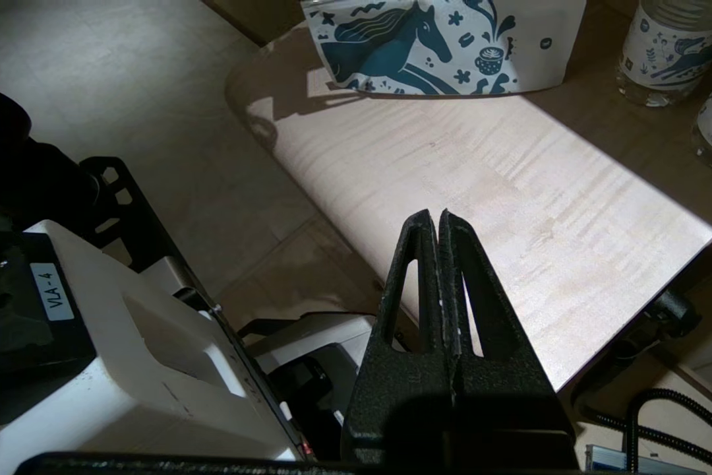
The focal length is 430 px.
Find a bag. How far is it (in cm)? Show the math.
Location: (401, 47)
Opposite edges: (316, 47), (571, 47)
Span in the image = 571 − 316 = 255 px
True span ≈ 22.8 cm
Depth = focal length × true span / span in the image = 430 × 22.8 / 255 = 38.4 cm
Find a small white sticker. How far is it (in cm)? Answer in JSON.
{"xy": [47, 279], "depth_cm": 21.4}
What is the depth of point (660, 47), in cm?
32.2
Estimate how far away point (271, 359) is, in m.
0.85
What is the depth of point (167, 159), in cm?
153.7
